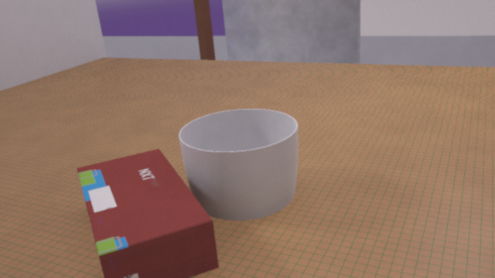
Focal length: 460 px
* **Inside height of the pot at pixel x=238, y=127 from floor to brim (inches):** 2.5
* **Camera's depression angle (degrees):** 22
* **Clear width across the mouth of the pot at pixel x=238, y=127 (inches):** 4.2
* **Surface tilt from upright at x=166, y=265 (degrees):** 0
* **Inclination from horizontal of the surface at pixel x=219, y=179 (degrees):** 87
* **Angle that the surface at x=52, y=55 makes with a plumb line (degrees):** 0
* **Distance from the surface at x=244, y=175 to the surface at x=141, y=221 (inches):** 3.7
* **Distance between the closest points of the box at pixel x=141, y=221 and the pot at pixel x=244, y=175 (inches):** 0.4
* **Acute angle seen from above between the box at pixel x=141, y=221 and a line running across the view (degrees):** 66
